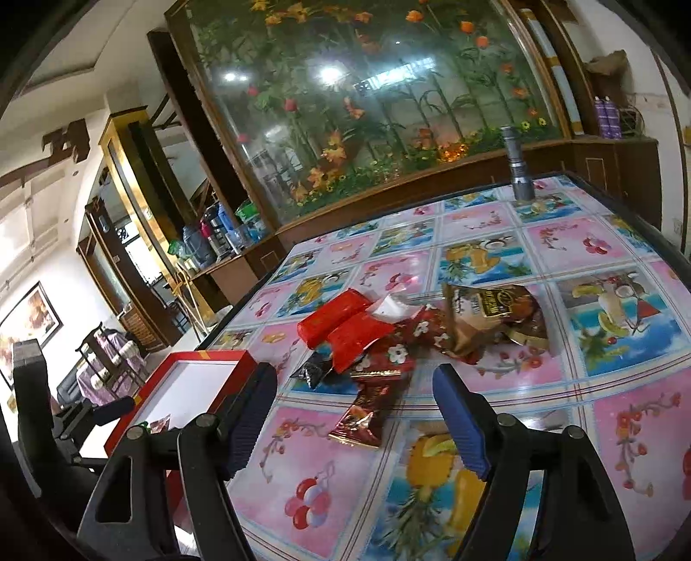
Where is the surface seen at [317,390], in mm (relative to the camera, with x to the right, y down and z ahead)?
(-37, 96, 262)

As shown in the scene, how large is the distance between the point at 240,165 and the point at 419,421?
1676 mm

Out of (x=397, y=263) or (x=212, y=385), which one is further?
(x=397, y=263)

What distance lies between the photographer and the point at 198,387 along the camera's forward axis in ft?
1.145

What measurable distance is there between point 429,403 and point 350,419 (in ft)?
0.209

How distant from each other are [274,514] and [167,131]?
184.21 inches

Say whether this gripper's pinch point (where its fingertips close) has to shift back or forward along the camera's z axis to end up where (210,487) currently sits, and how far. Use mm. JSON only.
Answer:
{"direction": "back", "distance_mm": 84}

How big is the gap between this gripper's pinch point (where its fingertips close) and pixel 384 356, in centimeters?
10.1

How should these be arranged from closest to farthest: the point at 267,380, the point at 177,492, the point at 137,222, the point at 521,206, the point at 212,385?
the point at 267,380, the point at 177,492, the point at 212,385, the point at 521,206, the point at 137,222

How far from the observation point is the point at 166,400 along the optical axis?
13.66 inches

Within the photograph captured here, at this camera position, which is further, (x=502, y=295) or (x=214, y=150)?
(x=214, y=150)

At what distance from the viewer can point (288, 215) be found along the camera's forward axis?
5.073ft

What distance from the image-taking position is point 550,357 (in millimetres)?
166

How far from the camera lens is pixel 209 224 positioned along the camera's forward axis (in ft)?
5.825

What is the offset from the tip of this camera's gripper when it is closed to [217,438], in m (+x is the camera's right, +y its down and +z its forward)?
(-0.043, 0.007, -0.063)

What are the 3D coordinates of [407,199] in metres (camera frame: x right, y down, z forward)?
(0.277, -0.492, 1.251)

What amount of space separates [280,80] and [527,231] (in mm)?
1486

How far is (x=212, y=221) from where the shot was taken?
68.82 inches

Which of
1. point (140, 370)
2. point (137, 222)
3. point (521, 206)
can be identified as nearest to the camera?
point (521, 206)

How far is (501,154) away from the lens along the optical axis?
98.4 centimetres

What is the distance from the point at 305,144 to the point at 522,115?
117.4cm

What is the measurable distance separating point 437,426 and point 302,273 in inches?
18.74

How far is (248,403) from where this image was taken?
0.083 m

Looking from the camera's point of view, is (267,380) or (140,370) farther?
(140,370)

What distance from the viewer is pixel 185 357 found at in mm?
429

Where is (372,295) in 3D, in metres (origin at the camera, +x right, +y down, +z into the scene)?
(0.028, -0.002, 0.374)

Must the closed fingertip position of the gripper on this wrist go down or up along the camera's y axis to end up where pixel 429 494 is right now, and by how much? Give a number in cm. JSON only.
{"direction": "down", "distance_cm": 9.0}
